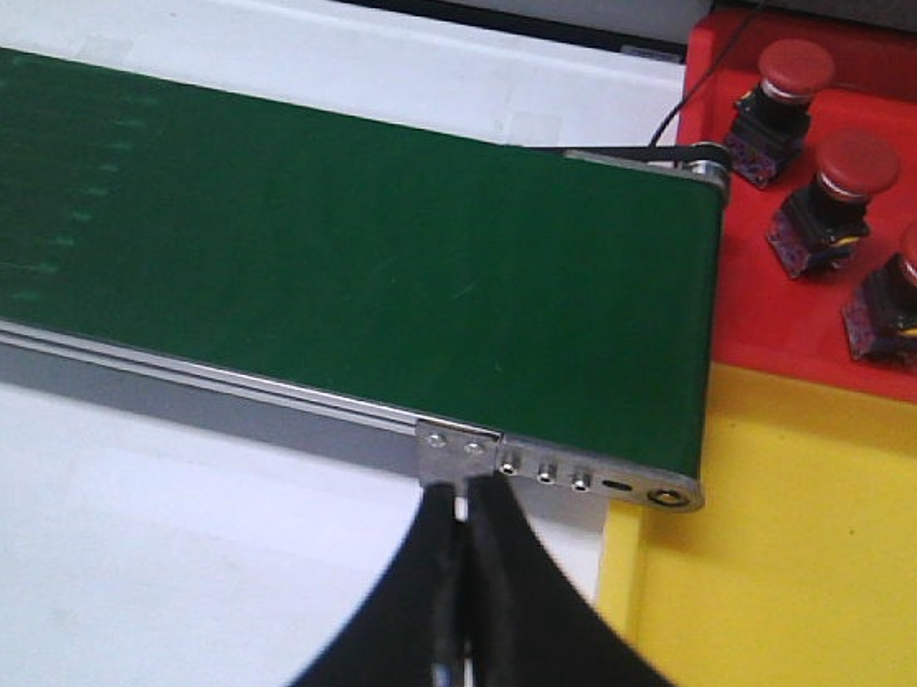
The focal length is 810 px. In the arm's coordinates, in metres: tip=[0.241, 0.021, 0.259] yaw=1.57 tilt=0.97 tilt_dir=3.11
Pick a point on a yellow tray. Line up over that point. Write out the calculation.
Yellow tray: pixel (828, 575)
Where the gripper would land: below the picture
Offset right in the picture ~ 0.161 m
Offset up in the picture ~ 0.071 m
Picture right, in the arm's axes = (cos(yaw), sin(yaw)) = (cos(1.57), sin(1.57)) = (0.001, 1.000)
Picture up, in the arm's axes = (-sin(yaw), cos(yaw)) = (-1.000, 0.001)
Move = offset right * picture right + offset up * picture up = 0.161 * (0.001, 1.000) + 0.071 * (-1.000, 0.001) = (-0.071, 0.161) m
New position = tip + move = (0.241, 0.021) + (-0.071, 0.161) = (0.170, 0.182) m
Distance to move = sqrt((-0.071)**2 + 0.161**2) = 0.176 m
Lined up before the move (within 0.02 m)? 0.176 >= 0.02, so no
